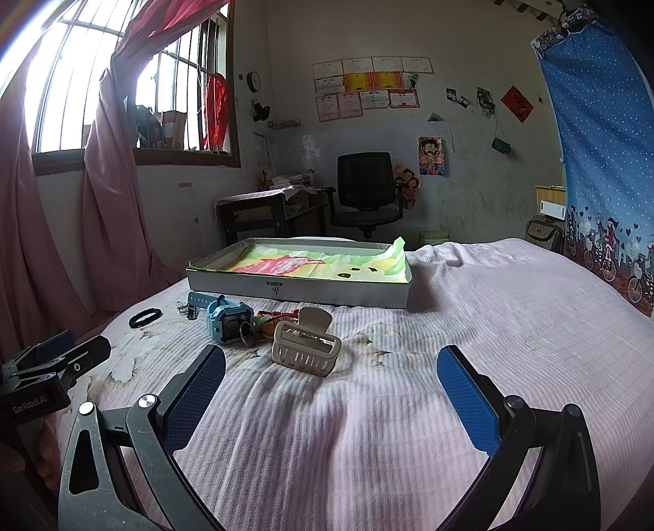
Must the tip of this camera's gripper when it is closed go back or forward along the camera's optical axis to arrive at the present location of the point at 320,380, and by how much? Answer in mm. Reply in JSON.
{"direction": "forward", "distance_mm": 64}

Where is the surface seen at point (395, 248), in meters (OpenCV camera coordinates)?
(0.136, -0.057, 0.503)

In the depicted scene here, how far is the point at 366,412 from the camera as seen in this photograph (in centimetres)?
15.4

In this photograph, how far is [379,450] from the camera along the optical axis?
4.87 inches

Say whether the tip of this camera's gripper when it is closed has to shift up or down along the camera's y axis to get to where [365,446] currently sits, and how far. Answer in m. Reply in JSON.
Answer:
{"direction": "down", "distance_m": 0.069}

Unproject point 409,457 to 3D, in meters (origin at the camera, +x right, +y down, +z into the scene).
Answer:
(0.048, 0.108, 0.115)

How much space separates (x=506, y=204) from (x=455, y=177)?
1.949 ft

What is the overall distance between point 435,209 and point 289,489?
2342 millimetres

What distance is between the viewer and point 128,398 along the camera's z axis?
0.139 metres

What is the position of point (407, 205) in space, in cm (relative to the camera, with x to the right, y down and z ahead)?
(70.5, -63.8, 212.5)

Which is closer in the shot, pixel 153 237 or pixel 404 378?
pixel 404 378

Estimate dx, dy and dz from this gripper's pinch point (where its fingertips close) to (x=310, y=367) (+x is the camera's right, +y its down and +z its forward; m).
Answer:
(-0.017, 0.042, 0.075)

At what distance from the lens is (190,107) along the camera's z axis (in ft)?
3.459

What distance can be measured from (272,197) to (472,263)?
949mm

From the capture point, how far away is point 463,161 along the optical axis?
1.886 metres

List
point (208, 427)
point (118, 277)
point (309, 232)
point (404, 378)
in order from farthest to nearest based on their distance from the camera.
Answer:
point (309, 232) → point (118, 277) → point (404, 378) → point (208, 427)

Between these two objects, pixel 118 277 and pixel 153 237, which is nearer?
pixel 118 277

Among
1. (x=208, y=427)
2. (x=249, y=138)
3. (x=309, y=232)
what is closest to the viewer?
(x=208, y=427)

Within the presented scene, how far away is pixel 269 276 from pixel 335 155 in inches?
81.07

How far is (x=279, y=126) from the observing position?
200.4 centimetres

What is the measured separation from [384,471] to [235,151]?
5.586ft

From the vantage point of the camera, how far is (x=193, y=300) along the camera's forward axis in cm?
29.6

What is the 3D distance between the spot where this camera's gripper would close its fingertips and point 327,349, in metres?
0.097

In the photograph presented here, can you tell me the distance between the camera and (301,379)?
0.621ft

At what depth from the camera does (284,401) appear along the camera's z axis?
0.157 meters

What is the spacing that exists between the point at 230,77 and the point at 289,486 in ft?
6.338

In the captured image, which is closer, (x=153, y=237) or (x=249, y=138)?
(x=153, y=237)
